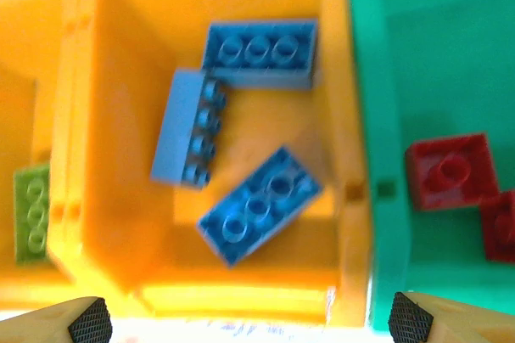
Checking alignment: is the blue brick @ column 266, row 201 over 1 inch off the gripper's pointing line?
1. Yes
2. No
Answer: 2
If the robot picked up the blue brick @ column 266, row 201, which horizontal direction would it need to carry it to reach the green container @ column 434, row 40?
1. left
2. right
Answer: 2
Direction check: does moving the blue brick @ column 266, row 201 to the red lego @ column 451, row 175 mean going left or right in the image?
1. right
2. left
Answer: 1
